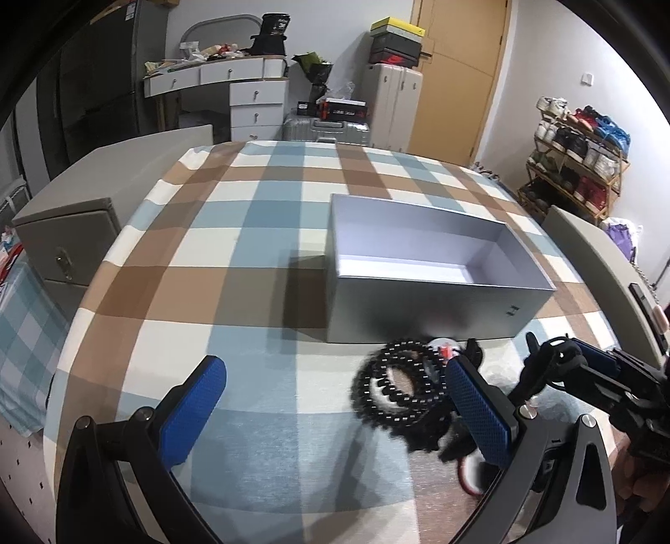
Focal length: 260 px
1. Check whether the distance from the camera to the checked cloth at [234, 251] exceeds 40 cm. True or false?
False.
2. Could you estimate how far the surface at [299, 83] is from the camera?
142.6 cm.
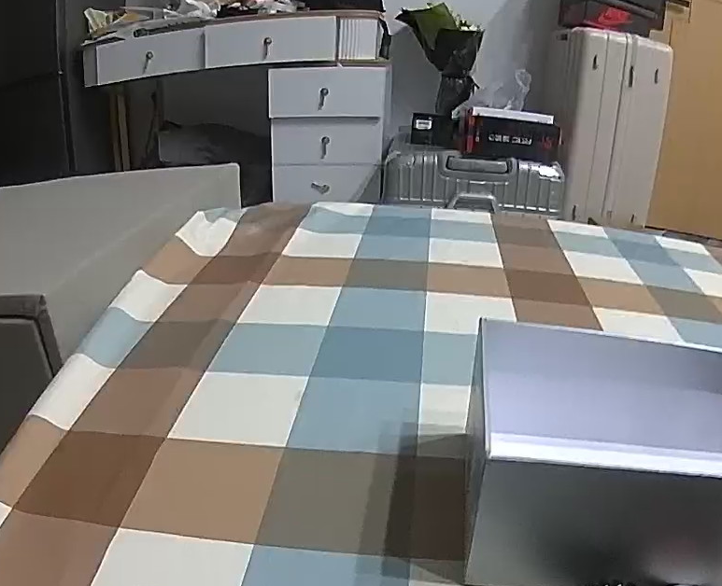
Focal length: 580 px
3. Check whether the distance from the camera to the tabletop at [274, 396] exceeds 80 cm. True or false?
False.
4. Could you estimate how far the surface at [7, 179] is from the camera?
177.2 cm.
